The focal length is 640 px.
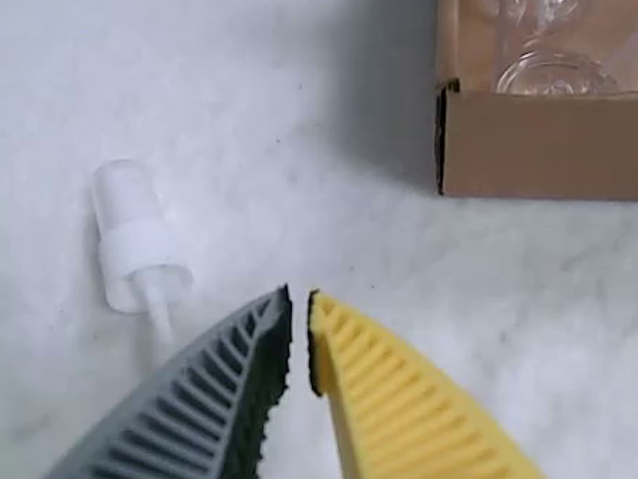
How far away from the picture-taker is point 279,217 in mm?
185

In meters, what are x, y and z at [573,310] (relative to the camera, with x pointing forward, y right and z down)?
(0.161, 0.064, 0.018)

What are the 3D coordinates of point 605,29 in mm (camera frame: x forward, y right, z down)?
(195, 89, -65)

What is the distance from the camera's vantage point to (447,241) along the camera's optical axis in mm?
174

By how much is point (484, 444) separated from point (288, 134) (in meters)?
0.127

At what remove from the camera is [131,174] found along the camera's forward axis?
19.4 centimetres

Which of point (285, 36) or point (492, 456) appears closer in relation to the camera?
point (492, 456)

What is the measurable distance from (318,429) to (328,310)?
4.6 cm

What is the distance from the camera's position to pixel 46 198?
0.655 feet

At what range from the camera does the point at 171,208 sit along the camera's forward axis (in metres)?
0.192

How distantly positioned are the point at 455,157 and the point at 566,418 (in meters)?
0.067

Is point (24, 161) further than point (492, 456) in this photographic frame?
Yes

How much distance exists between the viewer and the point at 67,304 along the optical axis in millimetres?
183

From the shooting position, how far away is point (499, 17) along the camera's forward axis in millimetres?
201

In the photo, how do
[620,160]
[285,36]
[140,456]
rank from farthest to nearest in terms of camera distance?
[285,36] → [620,160] → [140,456]

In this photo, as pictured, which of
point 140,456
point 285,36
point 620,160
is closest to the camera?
point 140,456

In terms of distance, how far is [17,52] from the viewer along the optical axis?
230 mm

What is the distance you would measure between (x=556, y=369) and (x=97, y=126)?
15.6 cm

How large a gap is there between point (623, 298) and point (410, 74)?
0.299 ft

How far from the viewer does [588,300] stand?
161 mm

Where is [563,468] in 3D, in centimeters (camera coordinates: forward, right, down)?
(14.6, 5.5, 5.1)
